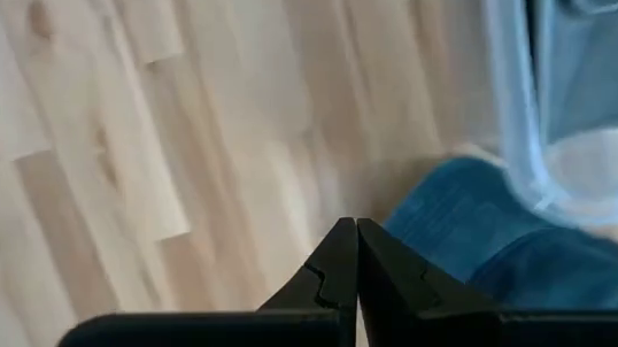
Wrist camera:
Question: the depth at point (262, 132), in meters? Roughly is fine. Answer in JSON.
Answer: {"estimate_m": 0.30}

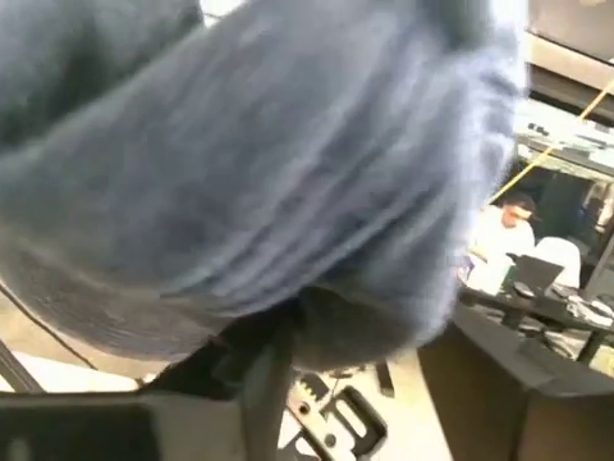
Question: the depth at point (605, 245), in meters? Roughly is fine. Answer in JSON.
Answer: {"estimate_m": 3.86}

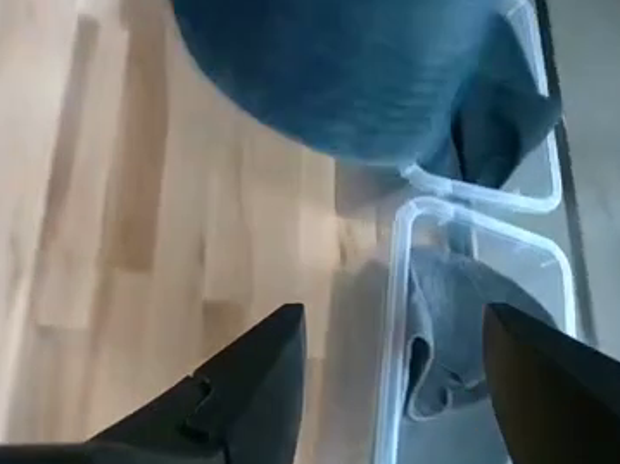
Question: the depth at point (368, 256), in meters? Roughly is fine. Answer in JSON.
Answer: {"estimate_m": 0.58}

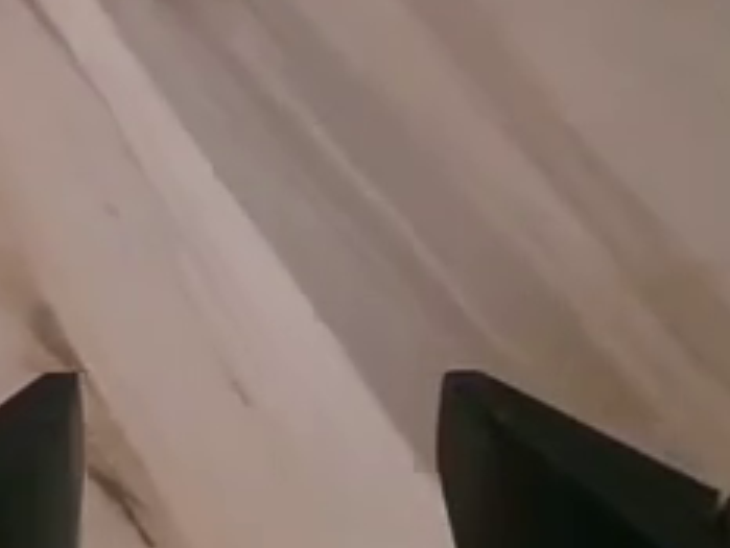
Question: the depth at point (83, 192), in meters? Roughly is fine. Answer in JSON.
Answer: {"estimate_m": 0.19}

